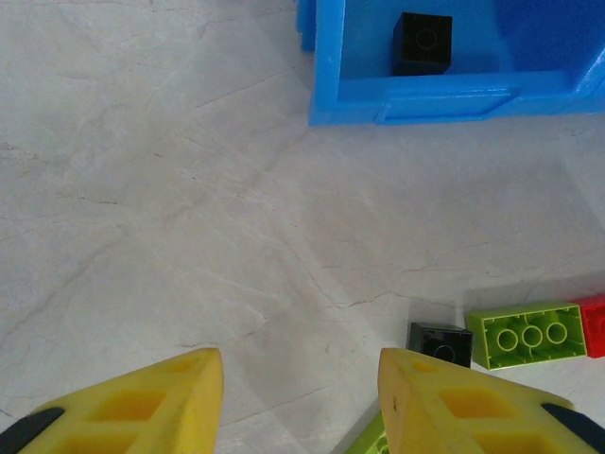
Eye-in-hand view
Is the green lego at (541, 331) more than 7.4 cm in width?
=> no
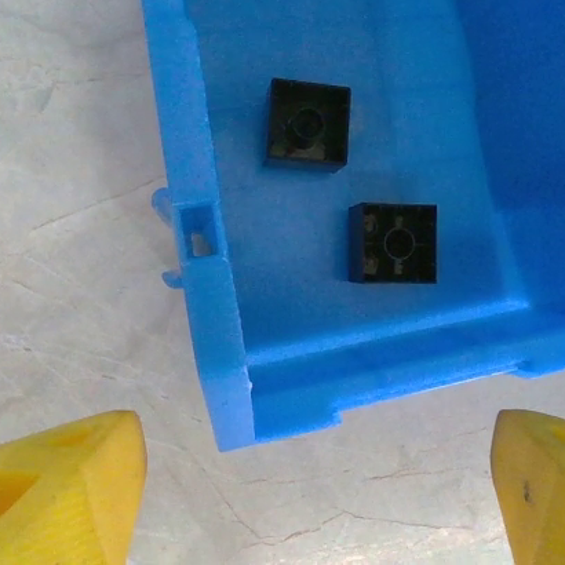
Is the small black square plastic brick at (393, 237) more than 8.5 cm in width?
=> no
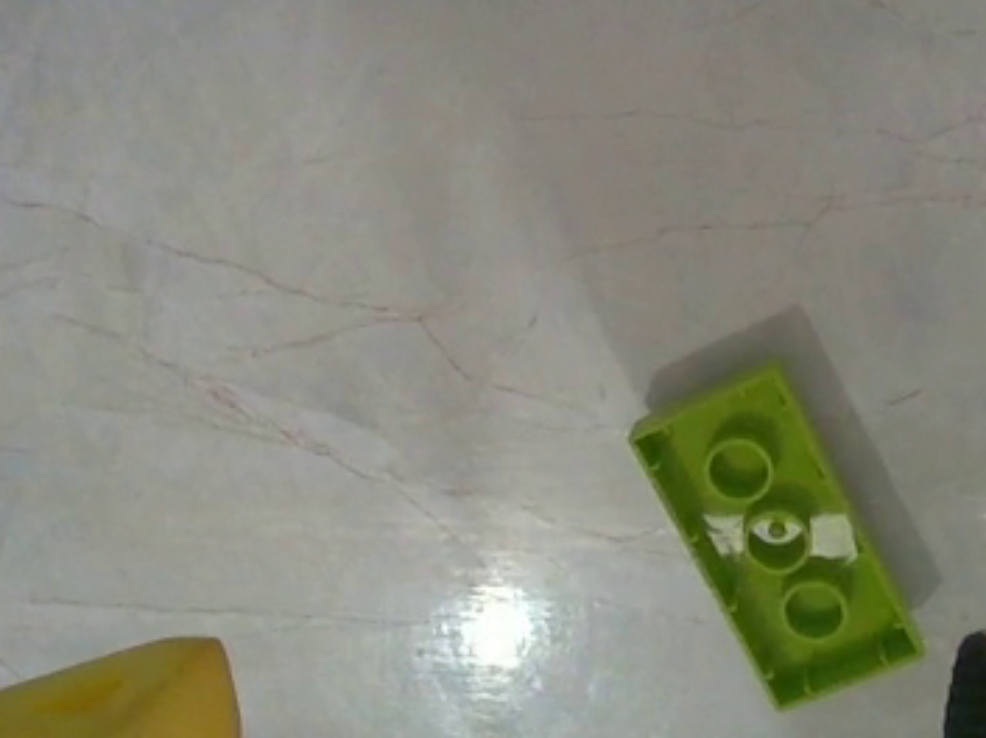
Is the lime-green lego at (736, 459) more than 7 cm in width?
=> no
